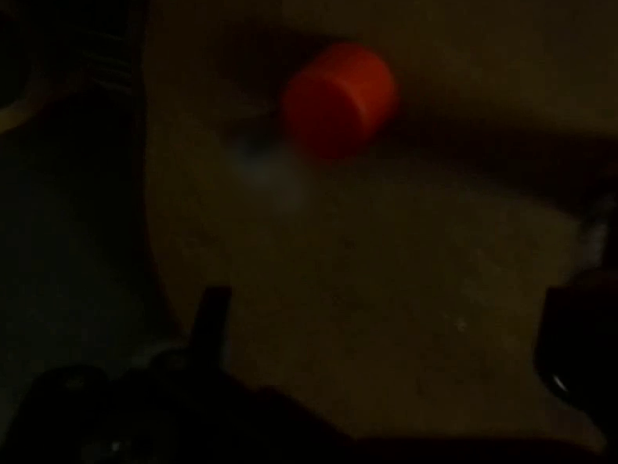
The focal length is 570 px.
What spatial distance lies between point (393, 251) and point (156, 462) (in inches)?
11.35

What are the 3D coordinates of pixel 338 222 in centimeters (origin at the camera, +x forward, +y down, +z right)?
(39.5, -0.6, 2.0)

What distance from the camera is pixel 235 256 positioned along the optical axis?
18.67 inches

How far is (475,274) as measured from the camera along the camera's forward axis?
1.186 feet

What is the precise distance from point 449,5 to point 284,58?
0.099m

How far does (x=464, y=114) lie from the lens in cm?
30.1

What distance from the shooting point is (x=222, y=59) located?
353mm

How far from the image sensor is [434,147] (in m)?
0.322

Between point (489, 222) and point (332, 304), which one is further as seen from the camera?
point (332, 304)

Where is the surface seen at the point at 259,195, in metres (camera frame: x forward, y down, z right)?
(0.414, -0.026, -0.036)

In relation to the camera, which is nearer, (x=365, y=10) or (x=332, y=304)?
(x=365, y=10)

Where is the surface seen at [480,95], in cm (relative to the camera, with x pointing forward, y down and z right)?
(29.2, -6.8, 8.5)

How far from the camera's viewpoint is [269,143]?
0.378 meters

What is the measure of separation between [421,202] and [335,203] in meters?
0.061

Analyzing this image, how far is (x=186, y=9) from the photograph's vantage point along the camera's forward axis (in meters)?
0.343

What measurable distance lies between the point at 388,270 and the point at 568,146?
148mm

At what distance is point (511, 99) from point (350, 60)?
0.080 metres

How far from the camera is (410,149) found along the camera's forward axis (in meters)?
0.331

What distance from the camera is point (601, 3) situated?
246mm

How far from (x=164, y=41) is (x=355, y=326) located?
249mm

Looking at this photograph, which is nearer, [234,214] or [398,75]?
[398,75]
